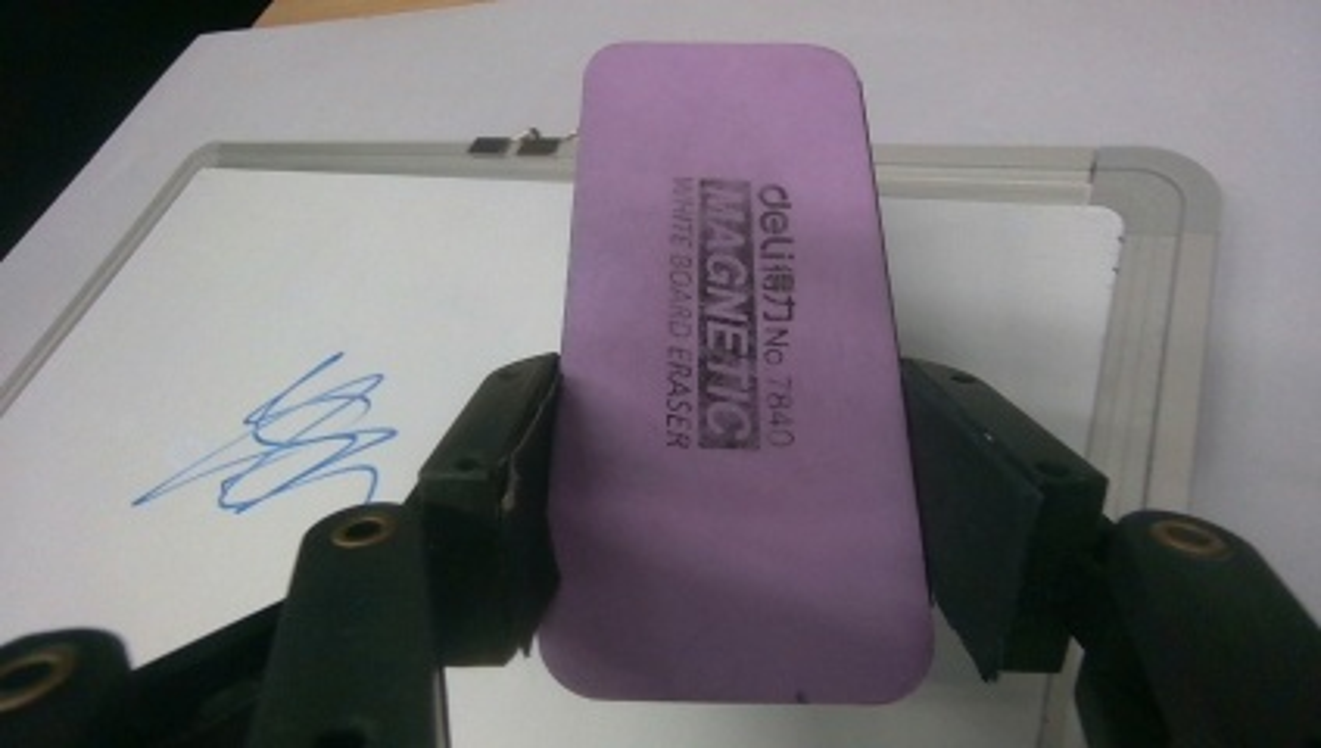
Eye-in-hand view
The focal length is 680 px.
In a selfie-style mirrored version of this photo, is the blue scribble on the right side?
Yes.

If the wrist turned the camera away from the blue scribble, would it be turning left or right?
Right.

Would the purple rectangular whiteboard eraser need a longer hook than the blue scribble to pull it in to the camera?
No.

